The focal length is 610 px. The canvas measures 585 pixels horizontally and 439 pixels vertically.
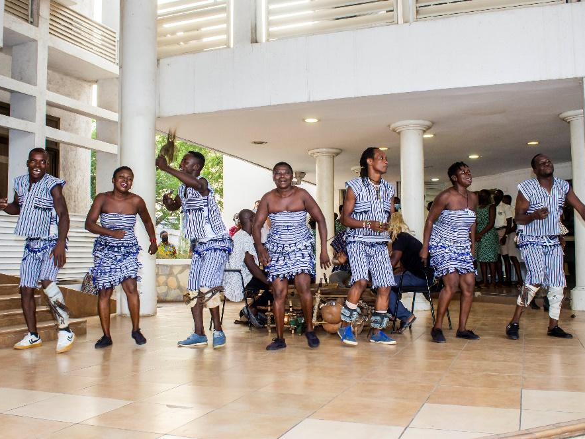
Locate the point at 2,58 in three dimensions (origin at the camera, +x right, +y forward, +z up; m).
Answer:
(-5.01, 10.47, 2.78)

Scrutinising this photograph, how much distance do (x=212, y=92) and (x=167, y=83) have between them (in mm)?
817

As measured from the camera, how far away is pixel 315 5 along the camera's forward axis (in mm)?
8819

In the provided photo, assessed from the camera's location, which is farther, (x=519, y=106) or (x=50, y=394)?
(x=519, y=106)

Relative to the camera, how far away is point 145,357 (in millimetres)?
5160

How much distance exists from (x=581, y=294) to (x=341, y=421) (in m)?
7.10

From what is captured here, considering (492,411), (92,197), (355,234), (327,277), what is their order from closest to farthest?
(492,411) < (355,234) < (327,277) < (92,197)

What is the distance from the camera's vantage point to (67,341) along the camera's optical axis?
5487mm

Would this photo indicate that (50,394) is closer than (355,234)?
Yes

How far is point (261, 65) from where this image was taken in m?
8.71

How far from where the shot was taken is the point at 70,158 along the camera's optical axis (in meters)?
12.2

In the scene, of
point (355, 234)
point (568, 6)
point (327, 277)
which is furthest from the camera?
point (327, 277)

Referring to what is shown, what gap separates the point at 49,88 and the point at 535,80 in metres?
8.71

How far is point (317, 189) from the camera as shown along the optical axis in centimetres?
1292

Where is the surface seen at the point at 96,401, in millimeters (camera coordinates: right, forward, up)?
(-1146, 3552, -1066)

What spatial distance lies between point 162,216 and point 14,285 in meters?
27.7

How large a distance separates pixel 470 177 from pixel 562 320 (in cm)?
284

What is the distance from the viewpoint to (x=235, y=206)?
19.7 meters

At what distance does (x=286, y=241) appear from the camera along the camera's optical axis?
564 cm

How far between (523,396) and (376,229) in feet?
7.77

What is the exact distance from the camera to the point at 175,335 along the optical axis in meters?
6.69

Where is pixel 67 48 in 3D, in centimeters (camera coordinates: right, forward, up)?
(-397, 1070, 303)

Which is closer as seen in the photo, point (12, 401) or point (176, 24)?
point (12, 401)
